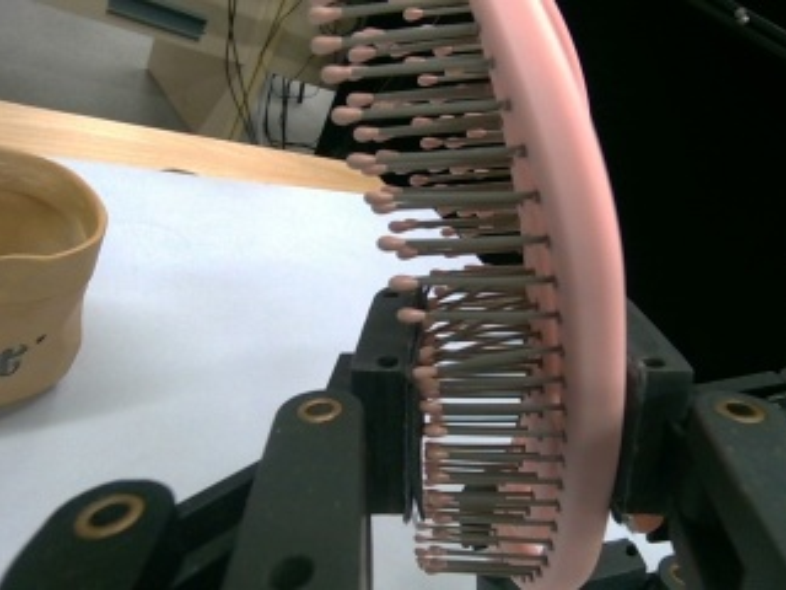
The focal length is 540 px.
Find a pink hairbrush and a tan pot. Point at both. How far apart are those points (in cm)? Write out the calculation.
Pink hairbrush: at (553, 313), depth ~ 7.8 cm
Tan pot: at (20, 212), depth ~ 20.6 cm
Gap across the image ~ 18.3 cm
Depth gap = 20.6 - 7.8 = 12.8 cm
Total distance = sqrt(gap across the image**2 + depth gap**2) = sqrt(18.3**2 + 12.8**2) = 22.3 cm
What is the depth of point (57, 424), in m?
0.21
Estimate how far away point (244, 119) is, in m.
1.59
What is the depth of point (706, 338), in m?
1.04
